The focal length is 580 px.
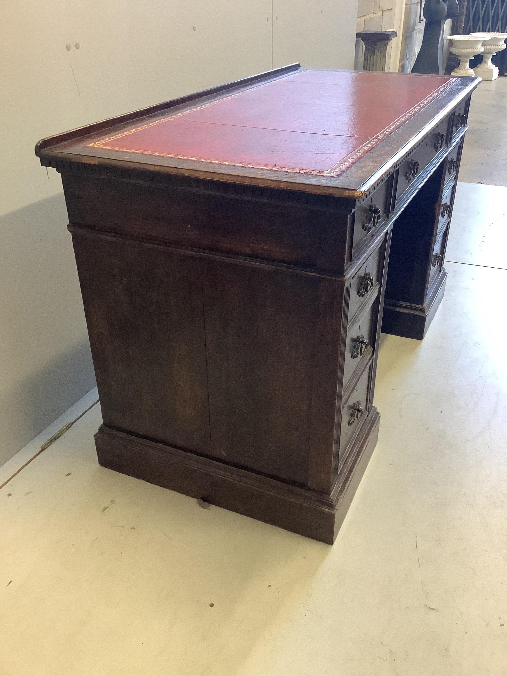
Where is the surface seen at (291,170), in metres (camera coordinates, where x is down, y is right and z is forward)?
(-0.37, 0.08, 1.26)

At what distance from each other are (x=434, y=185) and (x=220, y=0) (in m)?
1.23

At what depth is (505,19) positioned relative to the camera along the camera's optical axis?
387 inches

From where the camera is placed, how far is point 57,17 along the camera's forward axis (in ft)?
5.64

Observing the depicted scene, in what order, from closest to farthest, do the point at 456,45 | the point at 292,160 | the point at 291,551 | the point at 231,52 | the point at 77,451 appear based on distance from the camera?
the point at 292,160, the point at 291,551, the point at 77,451, the point at 231,52, the point at 456,45

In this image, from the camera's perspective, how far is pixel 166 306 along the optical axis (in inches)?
60.3

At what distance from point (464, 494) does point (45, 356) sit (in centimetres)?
144

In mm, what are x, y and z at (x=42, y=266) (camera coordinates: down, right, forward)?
(-234, -692, 1890)

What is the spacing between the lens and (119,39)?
1.95m

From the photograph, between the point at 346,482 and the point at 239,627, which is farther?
the point at 346,482

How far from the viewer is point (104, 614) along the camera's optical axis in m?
1.43

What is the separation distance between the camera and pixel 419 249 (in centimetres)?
243

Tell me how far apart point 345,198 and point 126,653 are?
3.71 feet

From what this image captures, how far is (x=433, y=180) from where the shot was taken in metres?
2.33

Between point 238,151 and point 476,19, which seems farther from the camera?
point 476,19

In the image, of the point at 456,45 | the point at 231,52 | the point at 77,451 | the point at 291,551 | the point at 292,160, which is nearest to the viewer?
the point at 292,160

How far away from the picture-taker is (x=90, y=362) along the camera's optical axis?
7.27 ft

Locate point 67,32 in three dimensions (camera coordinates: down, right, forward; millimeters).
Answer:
(-932, -567, 1761)

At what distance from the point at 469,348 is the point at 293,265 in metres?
1.49

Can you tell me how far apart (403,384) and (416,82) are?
3.86 ft

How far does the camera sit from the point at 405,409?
7.09 feet

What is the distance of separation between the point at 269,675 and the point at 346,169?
114 cm

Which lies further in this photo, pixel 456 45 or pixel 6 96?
pixel 456 45
